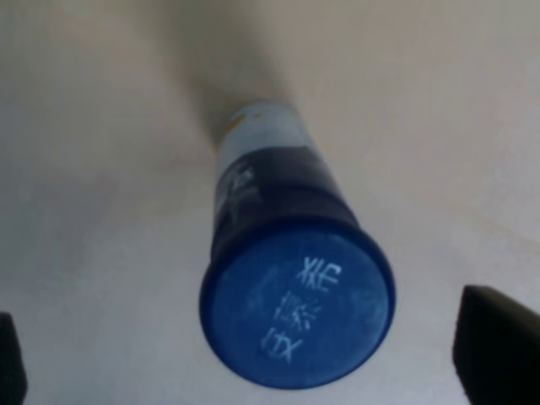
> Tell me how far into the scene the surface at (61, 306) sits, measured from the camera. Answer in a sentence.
The camera is separated from the surface at (61, 306) by 320 mm.
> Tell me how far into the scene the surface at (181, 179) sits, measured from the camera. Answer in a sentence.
The camera is separated from the surface at (181, 179) by 298 mm.
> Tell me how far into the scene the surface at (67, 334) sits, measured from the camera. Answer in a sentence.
The camera is separated from the surface at (67, 334) by 327 mm.
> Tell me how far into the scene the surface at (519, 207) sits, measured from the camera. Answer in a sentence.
The camera is separated from the surface at (519, 207) by 324 mm.
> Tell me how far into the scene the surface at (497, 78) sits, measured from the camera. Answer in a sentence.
The camera is separated from the surface at (497, 78) by 294 mm.
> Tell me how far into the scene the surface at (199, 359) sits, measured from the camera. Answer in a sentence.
The camera is separated from the surface at (199, 359) by 343 mm.
